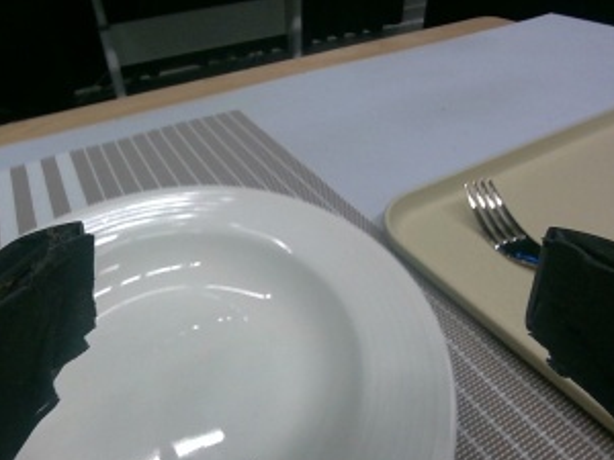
Q1. What's the 3D distance the fork at pixel x=498, y=225 to the white plate at pixel x=244, y=326, in m?
A1. 0.159m.

Q2. What's the 3D distance the surface at x=70, y=74 to the surface at x=308, y=299, in m?
A2. 1.624m.

Q3. What's the 3D distance the surface at x=324, y=39 to the surface at x=586, y=434, in m?
A3. 2.368m.

Q4. What's the 3D distance the surface at x=62, y=420 to the surface at x=105, y=5, in m?
A4. 1.606m.

Q5. What depth would a depth sensor at the camera report for the fork at pixel x=498, y=225, in m?
A5. 0.267m.

Q6. Is it the case that the surface at x=308, y=299 lies farther from the camera than the surface at x=70, y=74? (yes/no)
A6. No.

